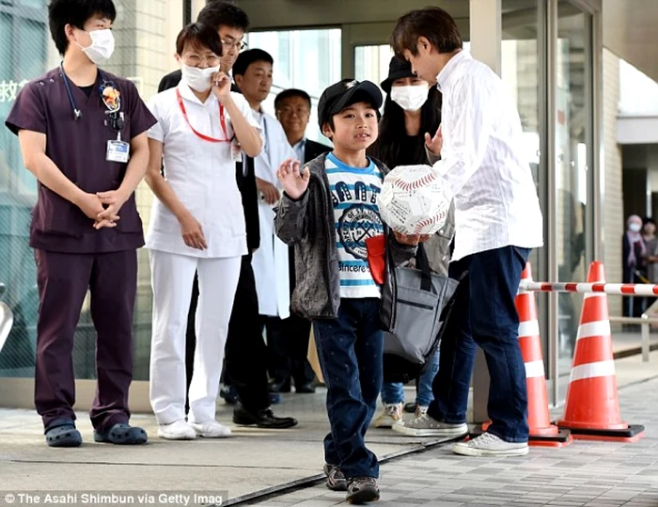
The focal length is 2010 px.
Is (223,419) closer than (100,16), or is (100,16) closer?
(100,16)

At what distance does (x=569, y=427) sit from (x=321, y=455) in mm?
1824

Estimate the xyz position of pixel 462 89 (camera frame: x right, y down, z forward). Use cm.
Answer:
(54, -66, 817)

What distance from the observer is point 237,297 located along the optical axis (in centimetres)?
990

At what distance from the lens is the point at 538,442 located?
9103 millimetres

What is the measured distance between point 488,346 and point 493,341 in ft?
0.17

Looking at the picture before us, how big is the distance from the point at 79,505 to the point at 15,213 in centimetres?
546

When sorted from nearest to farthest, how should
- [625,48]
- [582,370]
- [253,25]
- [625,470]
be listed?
[625,470]
[582,370]
[253,25]
[625,48]

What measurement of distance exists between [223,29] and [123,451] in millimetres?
2113

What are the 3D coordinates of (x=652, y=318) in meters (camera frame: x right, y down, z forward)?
(2.88, 0.58, 17.90)

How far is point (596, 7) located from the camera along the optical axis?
1304 cm

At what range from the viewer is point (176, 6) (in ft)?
36.0

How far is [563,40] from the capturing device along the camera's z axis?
12123mm

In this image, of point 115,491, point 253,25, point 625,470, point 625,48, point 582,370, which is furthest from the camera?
point 625,48

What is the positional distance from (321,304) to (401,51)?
2132 millimetres

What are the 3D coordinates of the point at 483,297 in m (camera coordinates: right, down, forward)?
(0.64, 0.18, 8.32)

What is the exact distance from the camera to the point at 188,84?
915 centimetres

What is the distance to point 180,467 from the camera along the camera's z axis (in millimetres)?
7581

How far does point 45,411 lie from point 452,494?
2352mm

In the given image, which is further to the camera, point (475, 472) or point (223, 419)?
point (223, 419)

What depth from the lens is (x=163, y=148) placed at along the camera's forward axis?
918 cm

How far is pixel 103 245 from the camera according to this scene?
8.64 metres

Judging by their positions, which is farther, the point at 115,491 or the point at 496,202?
the point at 496,202
